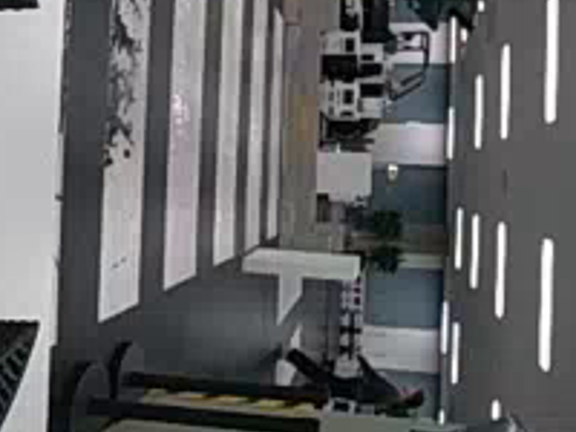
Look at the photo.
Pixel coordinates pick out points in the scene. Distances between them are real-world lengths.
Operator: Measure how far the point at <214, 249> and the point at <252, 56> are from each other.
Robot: around 1709mm
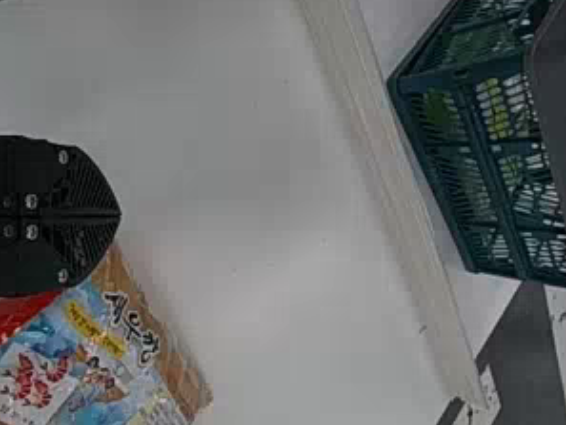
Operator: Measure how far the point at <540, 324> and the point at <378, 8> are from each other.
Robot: around 3200mm
